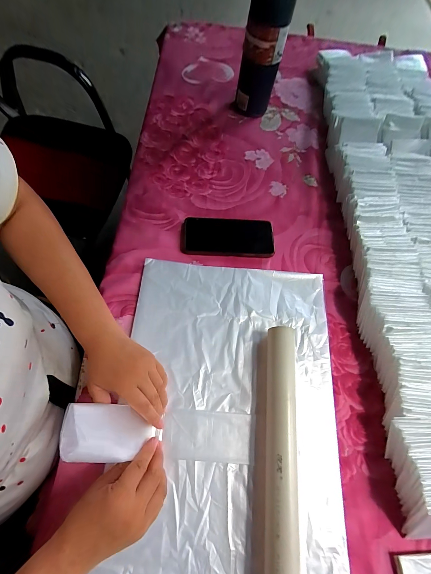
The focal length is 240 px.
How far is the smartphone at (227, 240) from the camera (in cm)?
44.1
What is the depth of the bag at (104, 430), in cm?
27.4
